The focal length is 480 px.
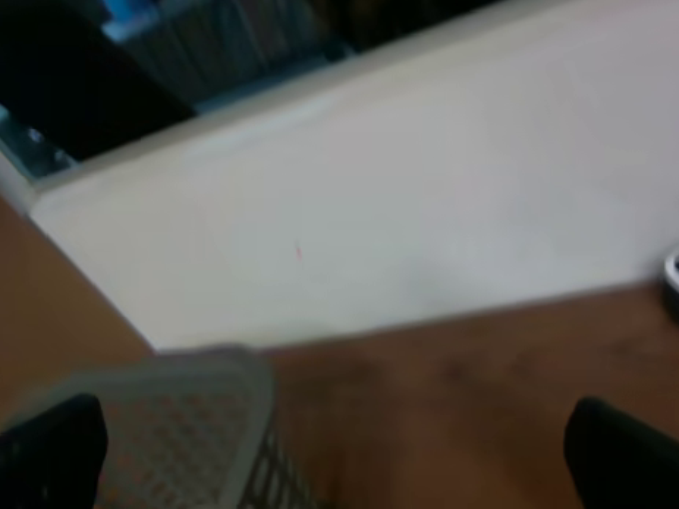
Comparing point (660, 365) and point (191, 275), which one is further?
point (191, 275)

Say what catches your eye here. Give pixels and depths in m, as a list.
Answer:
- basket [176, 427]: 0.445 m

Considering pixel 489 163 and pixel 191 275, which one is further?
pixel 191 275

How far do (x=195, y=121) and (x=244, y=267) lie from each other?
0.212 metres

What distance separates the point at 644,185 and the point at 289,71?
42.4 centimetres

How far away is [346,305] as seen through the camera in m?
0.706

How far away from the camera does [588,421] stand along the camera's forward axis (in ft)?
0.288

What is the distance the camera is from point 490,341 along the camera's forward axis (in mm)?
637

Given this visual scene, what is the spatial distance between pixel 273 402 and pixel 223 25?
0.417 m

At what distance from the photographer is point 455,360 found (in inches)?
25.05

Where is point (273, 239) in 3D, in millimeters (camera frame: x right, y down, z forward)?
(-90, -20, 645)

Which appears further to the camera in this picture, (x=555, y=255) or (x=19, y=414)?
(x=555, y=255)

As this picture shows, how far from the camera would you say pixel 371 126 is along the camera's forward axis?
529mm

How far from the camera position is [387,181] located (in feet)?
1.867

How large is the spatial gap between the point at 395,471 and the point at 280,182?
0.369 meters

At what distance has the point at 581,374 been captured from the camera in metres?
0.557

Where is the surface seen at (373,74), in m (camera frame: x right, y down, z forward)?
(0.035, -0.189, 0.498)

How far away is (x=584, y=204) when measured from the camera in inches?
22.09
